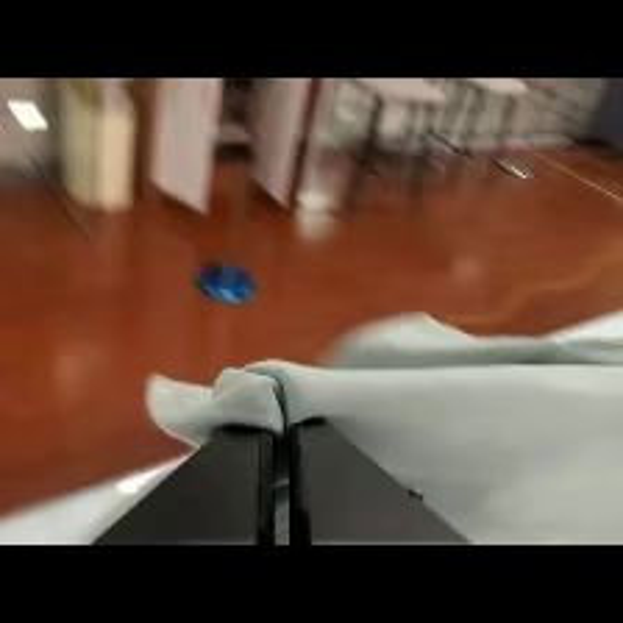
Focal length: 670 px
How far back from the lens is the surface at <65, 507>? It's 30.8 inches away.
